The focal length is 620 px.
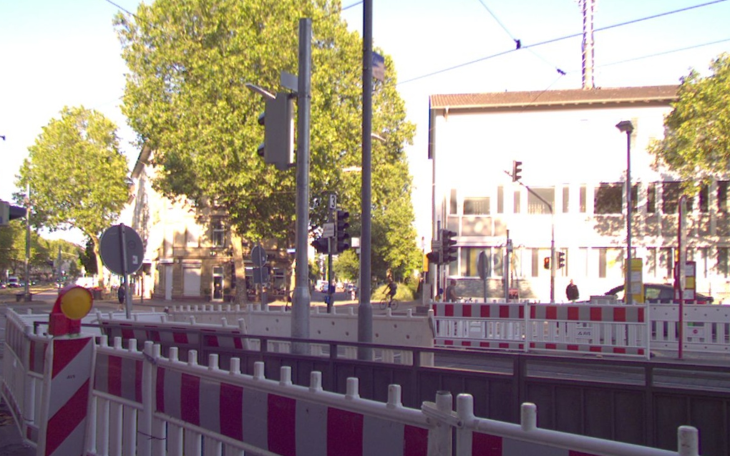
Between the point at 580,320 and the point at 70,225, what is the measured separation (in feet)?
195

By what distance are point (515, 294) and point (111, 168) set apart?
3886cm

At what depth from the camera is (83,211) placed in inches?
2389

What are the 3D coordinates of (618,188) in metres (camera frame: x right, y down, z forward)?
(16.19, -2.39, 42.43)

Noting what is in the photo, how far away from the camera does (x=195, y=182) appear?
3512 centimetres

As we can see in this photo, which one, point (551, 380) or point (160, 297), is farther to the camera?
point (160, 297)

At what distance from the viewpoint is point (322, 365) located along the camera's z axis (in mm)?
11608

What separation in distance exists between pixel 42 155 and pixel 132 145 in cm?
2620

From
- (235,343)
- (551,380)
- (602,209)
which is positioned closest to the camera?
(235,343)

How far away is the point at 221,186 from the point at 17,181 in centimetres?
3849

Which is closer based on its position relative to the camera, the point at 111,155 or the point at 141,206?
the point at 111,155

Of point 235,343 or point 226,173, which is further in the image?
point 226,173

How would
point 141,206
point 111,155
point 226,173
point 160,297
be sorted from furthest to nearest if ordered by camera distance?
1. point 141,206
2. point 111,155
3. point 160,297
4. point 226,173

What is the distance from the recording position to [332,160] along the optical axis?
37472 millimetres

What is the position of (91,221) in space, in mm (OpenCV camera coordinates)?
(-25942, -652, 56897)

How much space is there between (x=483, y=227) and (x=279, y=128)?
114 feet

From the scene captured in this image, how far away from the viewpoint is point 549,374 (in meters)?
11.1

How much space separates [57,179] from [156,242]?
411 inches

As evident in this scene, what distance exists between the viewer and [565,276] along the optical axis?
3874cm

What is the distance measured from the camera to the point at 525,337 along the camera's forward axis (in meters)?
14.1

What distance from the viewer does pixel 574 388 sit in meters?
9.31

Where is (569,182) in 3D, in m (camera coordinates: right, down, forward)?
(12.01, -2.56, 38.66)

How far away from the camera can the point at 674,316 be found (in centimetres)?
1284
